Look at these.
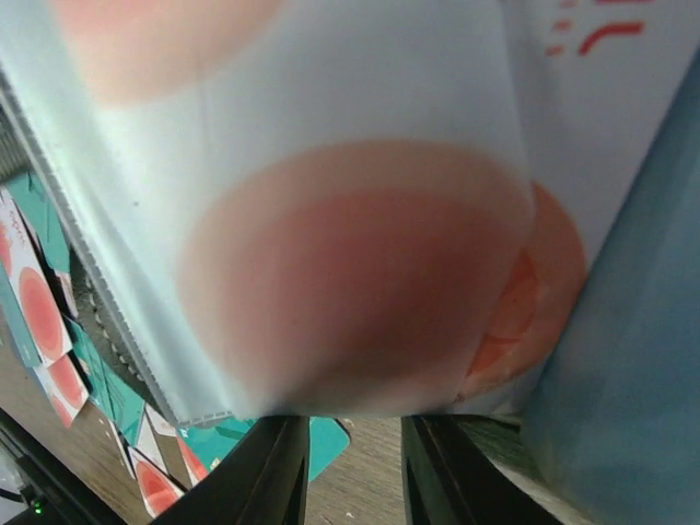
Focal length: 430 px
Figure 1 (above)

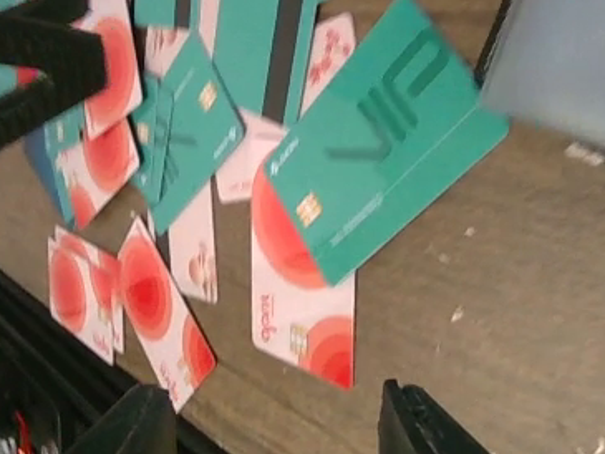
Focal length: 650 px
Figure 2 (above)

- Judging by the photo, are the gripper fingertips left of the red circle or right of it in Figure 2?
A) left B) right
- B) right
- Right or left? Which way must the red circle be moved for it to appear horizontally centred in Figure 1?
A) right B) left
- A) right
